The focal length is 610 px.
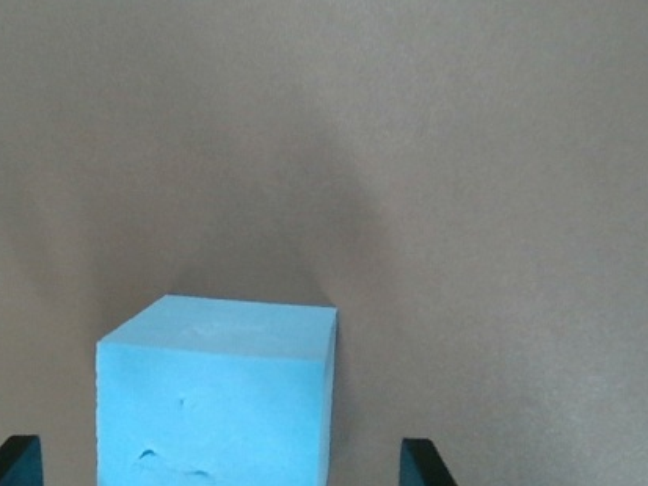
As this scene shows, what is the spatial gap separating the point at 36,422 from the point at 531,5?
0.743 feet

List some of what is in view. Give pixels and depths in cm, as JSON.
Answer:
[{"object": "light blue cube", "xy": [217, 449], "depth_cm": 15.4}]

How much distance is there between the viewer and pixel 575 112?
0.195 m

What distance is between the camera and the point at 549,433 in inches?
8.23

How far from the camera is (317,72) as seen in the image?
0.199 meters

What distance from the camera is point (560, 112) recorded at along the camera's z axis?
0.195 meters

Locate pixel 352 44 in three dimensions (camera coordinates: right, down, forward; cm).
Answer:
(0.9, -6.4, 19.7)

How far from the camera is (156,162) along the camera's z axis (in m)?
0.208

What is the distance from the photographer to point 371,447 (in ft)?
0.703

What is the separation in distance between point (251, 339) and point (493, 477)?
4.10 inches

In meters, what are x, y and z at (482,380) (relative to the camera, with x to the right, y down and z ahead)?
(0.052, 0.046, 0.208)

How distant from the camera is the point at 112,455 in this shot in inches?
6.16

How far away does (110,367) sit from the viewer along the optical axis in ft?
0.503

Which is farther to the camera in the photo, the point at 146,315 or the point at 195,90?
the point at 195,90

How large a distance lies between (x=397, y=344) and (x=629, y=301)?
73mm

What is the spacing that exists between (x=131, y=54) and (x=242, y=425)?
13.1 cm
